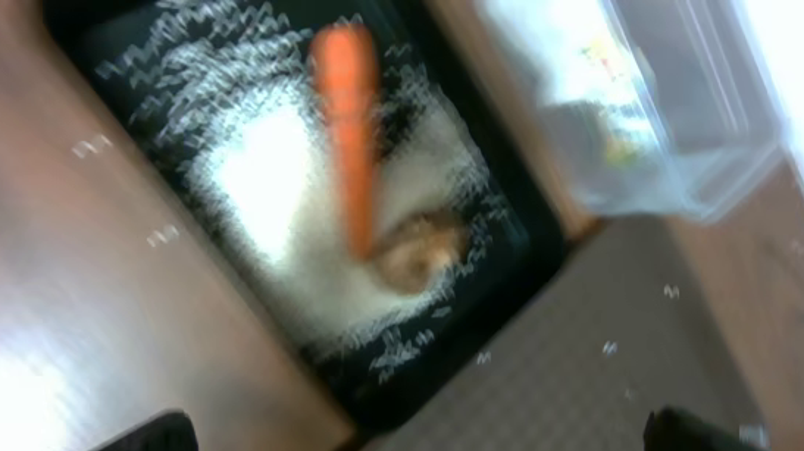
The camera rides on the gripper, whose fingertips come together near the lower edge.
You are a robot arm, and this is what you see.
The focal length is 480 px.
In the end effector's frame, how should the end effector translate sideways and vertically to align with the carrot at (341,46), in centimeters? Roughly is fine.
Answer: left 4 centimeters / up 7 centimeters
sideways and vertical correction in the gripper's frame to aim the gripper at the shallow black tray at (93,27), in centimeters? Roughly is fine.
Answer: left 16 centimeters / up 8 centimeters
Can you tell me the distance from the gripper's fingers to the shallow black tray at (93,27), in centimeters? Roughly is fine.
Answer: 26 centimeters
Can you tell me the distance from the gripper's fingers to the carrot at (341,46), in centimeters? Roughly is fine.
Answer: 23 centimeters
